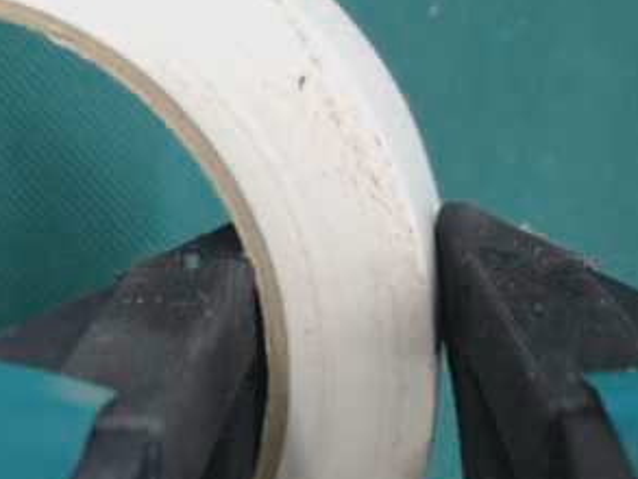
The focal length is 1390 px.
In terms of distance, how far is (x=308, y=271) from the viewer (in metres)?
0.132

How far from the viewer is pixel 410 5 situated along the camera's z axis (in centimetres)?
25.0

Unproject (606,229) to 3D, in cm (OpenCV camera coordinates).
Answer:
(5.2, -0.2, 25.0)

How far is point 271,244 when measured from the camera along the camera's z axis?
0.132m

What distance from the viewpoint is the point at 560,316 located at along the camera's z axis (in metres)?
0.109

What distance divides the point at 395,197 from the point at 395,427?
0.023m

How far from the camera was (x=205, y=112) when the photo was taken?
0.130 meters

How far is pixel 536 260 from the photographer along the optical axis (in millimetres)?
125

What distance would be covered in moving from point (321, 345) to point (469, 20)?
0.425 feet

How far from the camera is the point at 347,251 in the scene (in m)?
0.132

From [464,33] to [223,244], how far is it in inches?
4.99

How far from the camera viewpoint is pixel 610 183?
0.250m

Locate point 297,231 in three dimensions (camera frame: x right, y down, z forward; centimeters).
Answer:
(-0.2, -0.1, 13.2)

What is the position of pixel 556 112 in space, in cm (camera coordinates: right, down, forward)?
(4.3, -2.3, 25.1)

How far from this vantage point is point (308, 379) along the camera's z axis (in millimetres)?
135

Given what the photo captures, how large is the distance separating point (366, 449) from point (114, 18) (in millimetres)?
48

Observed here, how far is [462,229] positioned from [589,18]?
0.127m
